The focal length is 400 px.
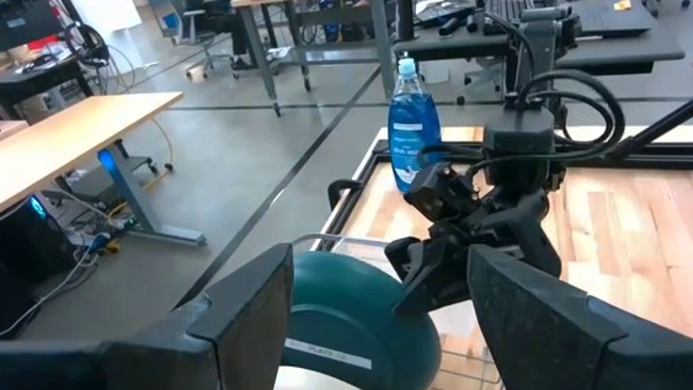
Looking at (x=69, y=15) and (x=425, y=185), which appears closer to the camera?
(x=425, y=185)

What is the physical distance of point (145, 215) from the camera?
2.322 metres

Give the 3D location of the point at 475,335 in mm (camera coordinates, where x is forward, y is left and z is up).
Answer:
(559, -181, -196)

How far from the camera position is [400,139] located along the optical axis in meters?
0.793

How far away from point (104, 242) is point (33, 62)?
116.3cm

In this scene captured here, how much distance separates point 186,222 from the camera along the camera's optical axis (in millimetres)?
2497

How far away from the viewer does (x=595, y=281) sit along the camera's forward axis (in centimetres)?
59.6

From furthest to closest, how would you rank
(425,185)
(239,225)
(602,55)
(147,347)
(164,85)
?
(164,85) → (239,225) → (602,55) → (425,185) → (147,347)

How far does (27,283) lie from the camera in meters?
2.135

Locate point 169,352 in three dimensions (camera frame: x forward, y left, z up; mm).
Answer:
(45, 20, -18)

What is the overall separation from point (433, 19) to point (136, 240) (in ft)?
6.978

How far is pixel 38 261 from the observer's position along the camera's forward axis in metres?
2.176

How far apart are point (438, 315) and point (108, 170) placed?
218.7cm

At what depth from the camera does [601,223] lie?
0.687 metres

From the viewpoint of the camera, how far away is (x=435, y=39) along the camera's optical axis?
1232 millimetres

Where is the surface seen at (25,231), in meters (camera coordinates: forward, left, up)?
(2.106, 1.718, -0.197)

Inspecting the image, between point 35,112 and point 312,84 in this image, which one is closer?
point 35,112

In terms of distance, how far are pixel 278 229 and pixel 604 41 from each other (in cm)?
170.9

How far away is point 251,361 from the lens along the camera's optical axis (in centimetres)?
7.3

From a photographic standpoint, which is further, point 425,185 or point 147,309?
point 147,309

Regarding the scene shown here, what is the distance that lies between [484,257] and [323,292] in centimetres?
25.1

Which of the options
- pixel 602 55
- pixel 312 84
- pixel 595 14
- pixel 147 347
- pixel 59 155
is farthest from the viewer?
pixel 312 84

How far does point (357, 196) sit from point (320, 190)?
161.3 cm
